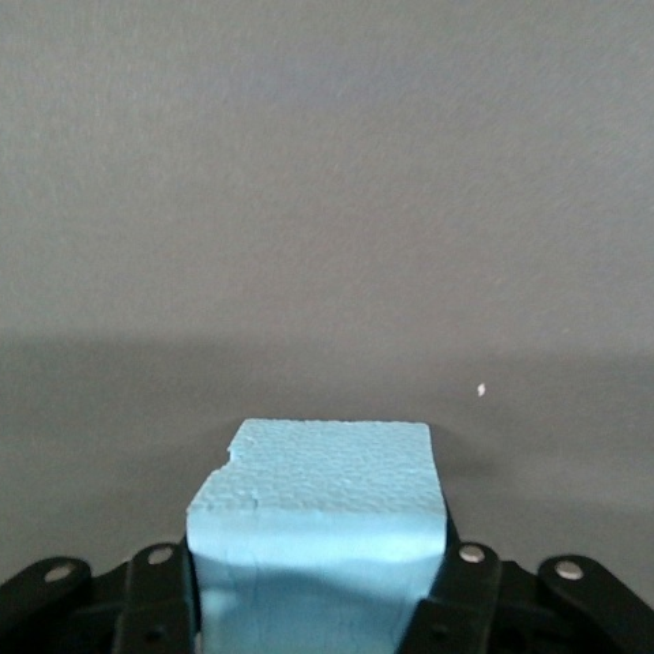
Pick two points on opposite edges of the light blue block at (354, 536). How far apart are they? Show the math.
Real span ≈ 5.4 cm
Edges: (188, 536), (444, 536)
Span in pixels = 444 - 188 = 256 px
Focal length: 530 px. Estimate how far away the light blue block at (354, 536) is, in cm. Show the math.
Distance = focal length * real span / span in pixels = 530 * 5.4 / 256 = 11.2 cm
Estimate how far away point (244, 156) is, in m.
0.157
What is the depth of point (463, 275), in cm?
16.0
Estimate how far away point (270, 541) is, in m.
0.110
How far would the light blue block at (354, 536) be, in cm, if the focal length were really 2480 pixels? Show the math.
Distance = focal length * real span / span in pixels = 2480 * 5.4 / 256 = 52.3 cm
